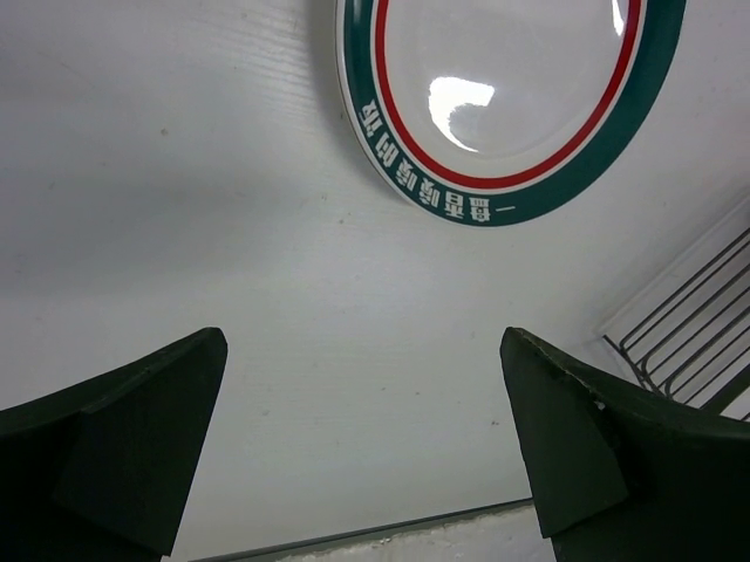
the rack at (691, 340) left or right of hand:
Right.
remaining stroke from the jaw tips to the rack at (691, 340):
6.5 in.
